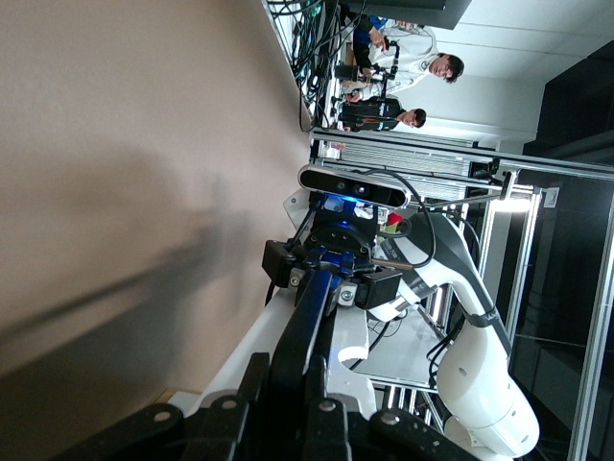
Which one is more in the foreground, the handle located at (312, 317) or the spot at (211, 360)? That's the handle located at (312, 317).
Which one is more in the foreground, the spot at (268, 320) or the spot at (218, 277)? That's the spot at (268, 320).
Which one is more in the foreground, the spot at (95, 369) or the spot at (502, 167)? That's the spot at (95, 369).
Which one is more in the foreground, the spot at (78, 355) or the spot at (358, 270)? That's the spot at (78, 355).
Between the handle located at (312, 317) and the spot at (211, 360), what's the distance? It's about 46.2cm.
